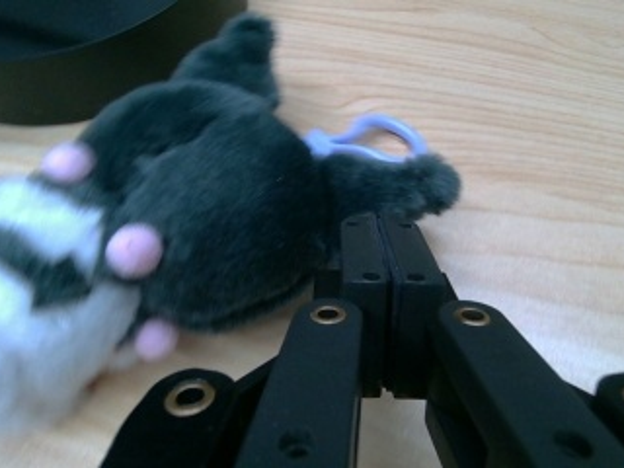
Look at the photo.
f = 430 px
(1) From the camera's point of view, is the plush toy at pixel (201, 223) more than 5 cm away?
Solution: yes
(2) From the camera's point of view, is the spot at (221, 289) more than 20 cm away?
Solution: no
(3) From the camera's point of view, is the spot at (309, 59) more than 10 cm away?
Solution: yes
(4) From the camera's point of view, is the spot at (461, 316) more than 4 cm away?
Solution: yes
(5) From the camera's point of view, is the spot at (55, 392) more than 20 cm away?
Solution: no
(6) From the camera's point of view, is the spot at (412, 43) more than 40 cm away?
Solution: no
